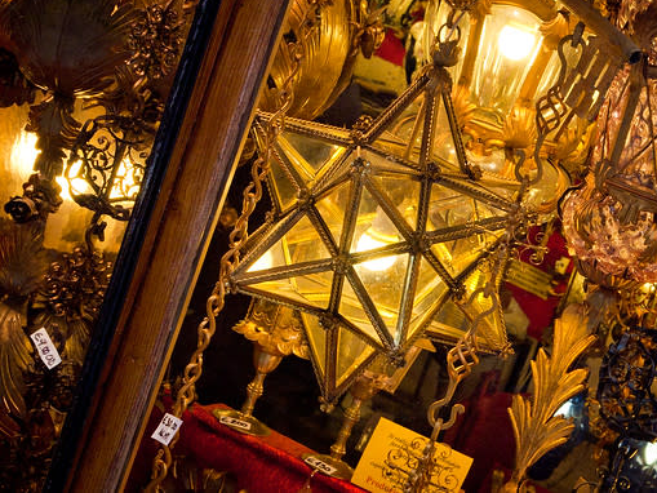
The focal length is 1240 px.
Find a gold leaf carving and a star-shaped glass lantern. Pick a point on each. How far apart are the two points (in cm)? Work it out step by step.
Gold leaf carving: pixel (550, 394), depth ≈ 150.9 cm
Star-shaped glass lantern: pixel (372, 226), depth ≈ 135.8 cm
Offset across the image ≈ 29.4 cm
Depth offset = 150.9 - 135.8 = 15.1 cm
Straight-line distance = sqrt(offset across the image^2 + depth offset^2) = sqrt(29.4^2 + 15.1^2) = 33.1 cm
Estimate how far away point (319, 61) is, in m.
1.70
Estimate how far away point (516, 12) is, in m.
1.49
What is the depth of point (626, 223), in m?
1.41
